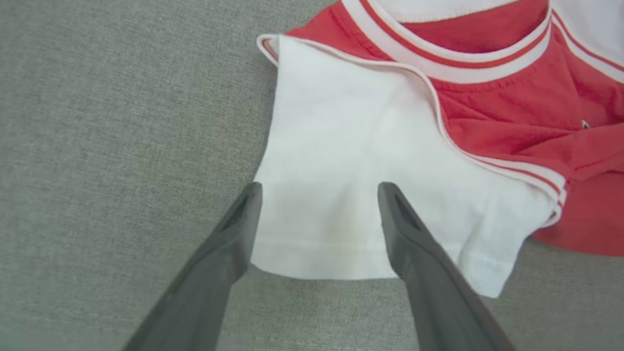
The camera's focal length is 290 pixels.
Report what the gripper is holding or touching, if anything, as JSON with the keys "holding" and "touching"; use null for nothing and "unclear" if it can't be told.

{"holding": null, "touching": "unclear"}

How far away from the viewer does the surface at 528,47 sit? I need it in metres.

0.144m.

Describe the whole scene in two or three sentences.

A red and white piece of clothing with striped trim lies partly folded on a grey, fabric-like surface, extending past the right and top edges of the view. Two dark gripper fingers reach in from the bottom, slightly blurred, with their tips over the white part of the cloth.

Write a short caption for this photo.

Red and white garment on grey fabric

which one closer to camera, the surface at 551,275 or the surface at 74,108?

The surface at 74,108.

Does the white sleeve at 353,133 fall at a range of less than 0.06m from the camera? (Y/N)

N.

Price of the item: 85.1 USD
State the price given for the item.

The price given is 85.1 USD.

